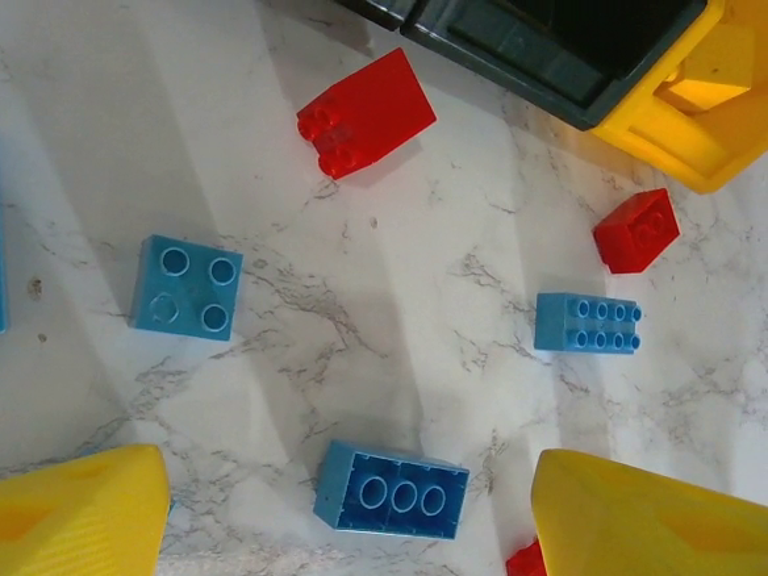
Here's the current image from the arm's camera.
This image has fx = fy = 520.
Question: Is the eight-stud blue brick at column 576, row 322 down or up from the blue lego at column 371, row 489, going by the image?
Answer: Up.

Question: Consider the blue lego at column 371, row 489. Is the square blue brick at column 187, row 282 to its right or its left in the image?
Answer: Left.

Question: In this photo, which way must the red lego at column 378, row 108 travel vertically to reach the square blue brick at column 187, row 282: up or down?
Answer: Down.

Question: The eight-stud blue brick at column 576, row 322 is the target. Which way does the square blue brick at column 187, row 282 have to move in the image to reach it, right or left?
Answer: Right.

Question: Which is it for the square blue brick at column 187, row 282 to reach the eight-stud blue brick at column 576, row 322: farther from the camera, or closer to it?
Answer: Farther.

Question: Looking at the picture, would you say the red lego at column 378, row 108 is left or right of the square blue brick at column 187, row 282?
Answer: Right.

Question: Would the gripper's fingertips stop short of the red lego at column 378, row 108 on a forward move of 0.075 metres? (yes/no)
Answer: Yes.

